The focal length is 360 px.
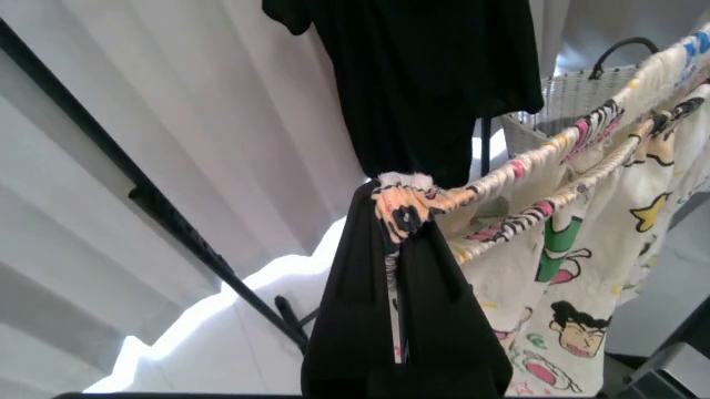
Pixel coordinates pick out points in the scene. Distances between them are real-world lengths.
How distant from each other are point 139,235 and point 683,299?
57.84 inches

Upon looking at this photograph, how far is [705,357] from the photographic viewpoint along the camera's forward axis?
435mm

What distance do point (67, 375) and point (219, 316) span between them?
1.581 ft

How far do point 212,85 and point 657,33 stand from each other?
153.0 centimetres

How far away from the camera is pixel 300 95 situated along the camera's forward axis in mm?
1056

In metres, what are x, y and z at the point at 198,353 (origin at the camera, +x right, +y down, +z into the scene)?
(-0.486, 0.483, 1.125)

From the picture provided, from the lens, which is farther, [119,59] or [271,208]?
[271,208]

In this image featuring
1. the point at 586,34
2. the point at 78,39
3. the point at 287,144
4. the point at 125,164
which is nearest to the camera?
the point at 125,164

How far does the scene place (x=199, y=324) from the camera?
3.886 ft

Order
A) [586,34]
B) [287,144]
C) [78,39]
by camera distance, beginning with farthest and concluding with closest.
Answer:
1. [586,34]
2. [287,144]
3. [78,39]

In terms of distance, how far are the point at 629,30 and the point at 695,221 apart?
773 millimetres

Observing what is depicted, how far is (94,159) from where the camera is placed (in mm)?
851

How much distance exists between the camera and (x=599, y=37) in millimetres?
1437

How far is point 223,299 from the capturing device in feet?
4.015

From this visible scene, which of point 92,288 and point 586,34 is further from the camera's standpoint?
point 586,34

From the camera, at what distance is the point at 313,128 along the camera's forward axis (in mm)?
1141

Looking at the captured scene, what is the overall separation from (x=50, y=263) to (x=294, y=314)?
0.668 m

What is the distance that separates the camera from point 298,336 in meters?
0.977

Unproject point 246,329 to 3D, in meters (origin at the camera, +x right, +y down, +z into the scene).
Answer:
(-0.335, 0.413, 1.140)

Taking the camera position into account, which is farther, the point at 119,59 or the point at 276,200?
the point at 276,200

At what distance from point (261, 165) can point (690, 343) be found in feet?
3.311

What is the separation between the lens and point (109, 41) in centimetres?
74.3

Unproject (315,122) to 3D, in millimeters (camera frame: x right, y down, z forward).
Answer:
(-114, -247, 1134)
